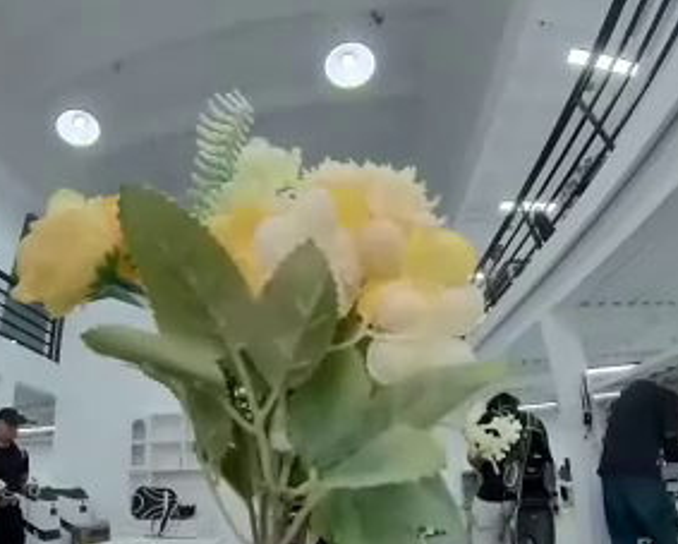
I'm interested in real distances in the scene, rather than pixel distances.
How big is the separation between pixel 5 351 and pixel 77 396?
0.99 metres

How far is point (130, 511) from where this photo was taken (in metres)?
2.52

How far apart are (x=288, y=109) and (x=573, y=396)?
13.346ft

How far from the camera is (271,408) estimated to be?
9.7 cm

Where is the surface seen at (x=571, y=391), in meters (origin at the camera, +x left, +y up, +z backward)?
(-1.974, -0.867, -2.743)

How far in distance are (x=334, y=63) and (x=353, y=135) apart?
116.6 cm

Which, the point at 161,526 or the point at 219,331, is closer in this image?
the point at 219,331

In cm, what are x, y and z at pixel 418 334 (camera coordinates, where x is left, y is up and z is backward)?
(-2.5, -1.8, -11.3)

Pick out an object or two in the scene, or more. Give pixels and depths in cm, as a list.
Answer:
- blooms [322,216]: 11.8 cm

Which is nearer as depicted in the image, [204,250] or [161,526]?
[204,250]

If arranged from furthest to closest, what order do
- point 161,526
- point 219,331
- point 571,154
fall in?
point 571,154
point 161,526
point 219,331

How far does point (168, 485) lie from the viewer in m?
2.85

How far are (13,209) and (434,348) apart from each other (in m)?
5.66

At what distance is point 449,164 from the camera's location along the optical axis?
4.99 meters

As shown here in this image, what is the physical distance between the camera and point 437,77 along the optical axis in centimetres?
405.0

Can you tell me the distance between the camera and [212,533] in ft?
8.55

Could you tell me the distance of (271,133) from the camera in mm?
4477

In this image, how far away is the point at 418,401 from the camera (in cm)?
10.6
